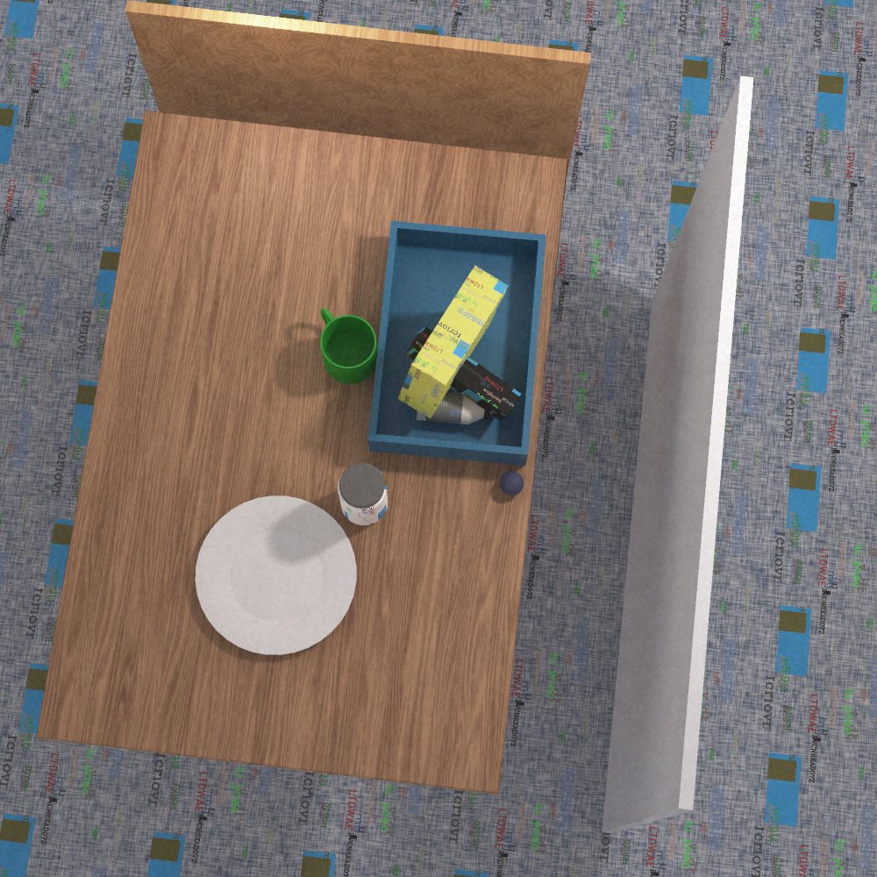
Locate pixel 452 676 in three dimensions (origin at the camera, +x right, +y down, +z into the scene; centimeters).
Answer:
(2.2, 38.3, 286.9)

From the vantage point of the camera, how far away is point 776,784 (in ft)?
11.62

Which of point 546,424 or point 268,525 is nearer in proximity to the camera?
point 268,525

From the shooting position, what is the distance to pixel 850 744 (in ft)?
11.69

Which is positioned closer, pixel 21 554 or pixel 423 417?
pixel 423 417

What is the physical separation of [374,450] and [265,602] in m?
0.31

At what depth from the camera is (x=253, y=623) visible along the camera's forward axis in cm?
288.0

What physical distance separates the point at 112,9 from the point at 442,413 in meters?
1.55

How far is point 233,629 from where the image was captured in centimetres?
287.1

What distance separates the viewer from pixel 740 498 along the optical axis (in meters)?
3.69

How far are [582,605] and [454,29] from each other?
1.31 m

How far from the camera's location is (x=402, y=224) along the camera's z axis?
9.769ft

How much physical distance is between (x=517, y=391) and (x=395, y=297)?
0.928 ft

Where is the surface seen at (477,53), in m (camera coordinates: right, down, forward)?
(0.064, -0.628, 2.909)

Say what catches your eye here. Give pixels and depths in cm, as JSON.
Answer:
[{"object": "box", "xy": [452, 341], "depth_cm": 278.8}, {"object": "ball", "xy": [511, 483], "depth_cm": 290.8}]

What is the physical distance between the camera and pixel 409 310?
118.78 inches

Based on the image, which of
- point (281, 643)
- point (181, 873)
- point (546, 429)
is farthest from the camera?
point (546, 429)

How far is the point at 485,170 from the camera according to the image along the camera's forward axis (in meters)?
3.08
